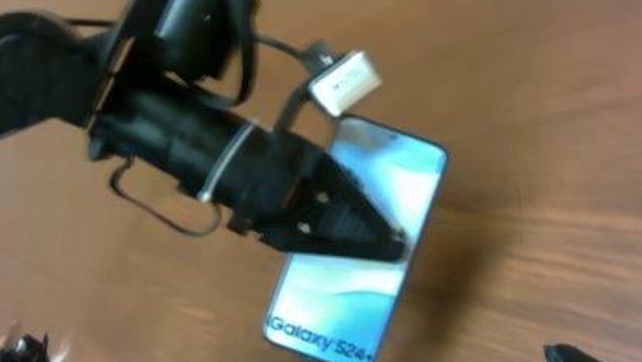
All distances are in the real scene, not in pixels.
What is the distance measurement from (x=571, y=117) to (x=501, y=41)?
14.7cm

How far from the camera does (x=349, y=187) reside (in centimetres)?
29.8

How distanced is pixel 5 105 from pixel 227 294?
0.397 metres

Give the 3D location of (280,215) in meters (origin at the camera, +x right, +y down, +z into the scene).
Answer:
(-0.024, 0.021, 0.292)

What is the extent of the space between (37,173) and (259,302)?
23.33 inches

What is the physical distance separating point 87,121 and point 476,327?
0.953ft

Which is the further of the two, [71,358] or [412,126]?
[71,358]

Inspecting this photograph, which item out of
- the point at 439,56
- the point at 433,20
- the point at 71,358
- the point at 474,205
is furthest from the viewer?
the point at 71,358

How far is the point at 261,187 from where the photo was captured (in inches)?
10.91

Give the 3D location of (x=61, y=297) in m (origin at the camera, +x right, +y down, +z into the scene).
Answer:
(-0.510, 0.229, 0.942)

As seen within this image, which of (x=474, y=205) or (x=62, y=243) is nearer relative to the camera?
(x=474, y=205)

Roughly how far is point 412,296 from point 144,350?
44.8 centimetres

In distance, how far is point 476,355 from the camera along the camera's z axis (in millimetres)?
339

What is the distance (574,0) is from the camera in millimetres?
466

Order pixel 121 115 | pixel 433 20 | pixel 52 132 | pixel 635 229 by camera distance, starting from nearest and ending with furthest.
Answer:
pixel 121 115
pixel 635 229
pixel 433 20
pixel 52 132

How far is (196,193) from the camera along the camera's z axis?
303 millimetres

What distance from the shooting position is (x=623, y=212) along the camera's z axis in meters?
0.325

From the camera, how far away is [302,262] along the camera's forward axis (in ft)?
1.039

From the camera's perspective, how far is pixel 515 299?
0.343 m

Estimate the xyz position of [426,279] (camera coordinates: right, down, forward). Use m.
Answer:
(0.087, 0.081, 0.406)

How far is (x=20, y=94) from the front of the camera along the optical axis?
25.8 centimetres

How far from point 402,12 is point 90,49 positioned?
0.515 m

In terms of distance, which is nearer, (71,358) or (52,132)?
(71,358)
